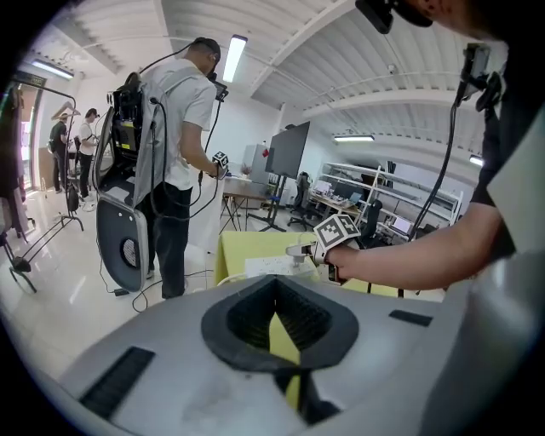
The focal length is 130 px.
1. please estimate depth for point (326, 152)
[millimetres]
3997 mm or so.
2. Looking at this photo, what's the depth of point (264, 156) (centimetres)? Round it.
Estimated at 267 cm.
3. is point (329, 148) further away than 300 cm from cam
Yes
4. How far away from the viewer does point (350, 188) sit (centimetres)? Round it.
It's 294 cm away.
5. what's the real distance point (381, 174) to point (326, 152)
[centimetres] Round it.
I get 199 cm.
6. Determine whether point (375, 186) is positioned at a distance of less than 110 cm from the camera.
No
